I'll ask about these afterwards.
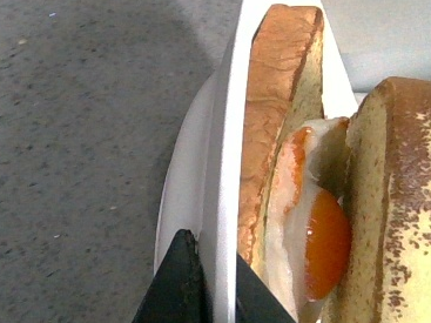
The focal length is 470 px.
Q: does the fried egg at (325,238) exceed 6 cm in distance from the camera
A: yes
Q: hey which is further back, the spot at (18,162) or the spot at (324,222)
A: The spot at (18,162) is farther.
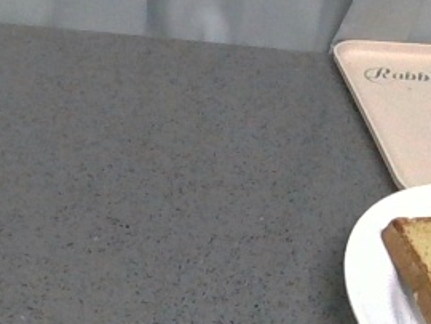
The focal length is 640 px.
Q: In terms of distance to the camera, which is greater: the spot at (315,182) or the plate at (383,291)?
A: I think the spot at (315,182).
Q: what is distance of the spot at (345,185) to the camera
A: 52.8 cm from the camera.
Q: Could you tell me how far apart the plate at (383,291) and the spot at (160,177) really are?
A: About 18.7 cm, straight-line.
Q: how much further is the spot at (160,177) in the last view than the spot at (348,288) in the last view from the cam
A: Approximately 11.5 cm.
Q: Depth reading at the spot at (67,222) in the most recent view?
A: Roughly 44.6 cm.
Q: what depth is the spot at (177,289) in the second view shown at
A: 41.3 cm from the camera.
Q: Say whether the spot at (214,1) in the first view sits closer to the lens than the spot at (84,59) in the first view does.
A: no
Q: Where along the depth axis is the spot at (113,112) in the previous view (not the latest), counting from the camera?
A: 23.5 cm from the camera.
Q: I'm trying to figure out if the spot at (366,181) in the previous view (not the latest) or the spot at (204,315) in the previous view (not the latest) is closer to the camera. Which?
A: The spot at (204,315) in the previous view (not the latest), it seems.
